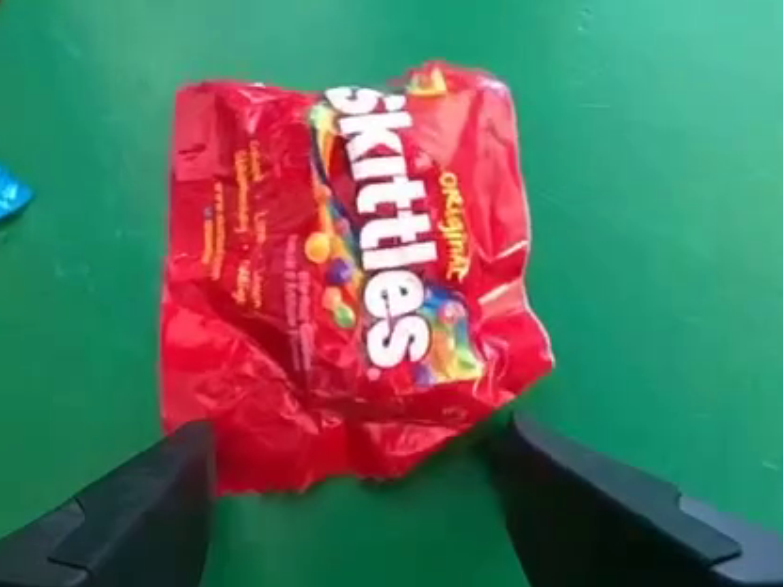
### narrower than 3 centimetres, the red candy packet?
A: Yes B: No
B

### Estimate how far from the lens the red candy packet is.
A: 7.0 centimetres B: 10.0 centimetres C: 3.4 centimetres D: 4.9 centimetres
B

